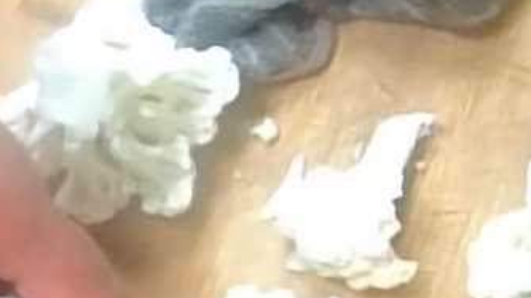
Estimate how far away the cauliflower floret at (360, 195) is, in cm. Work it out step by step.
Opposite edges: (387, 118), (387, 290)
Real size ~ 5.5 cm
Size in pixels = 290 - 118 = 172 px
Focal length ~ 1110 px
Depth = focal length * real size / size in pixels = 1110 * 5.5 / 172 = 35.5 cm
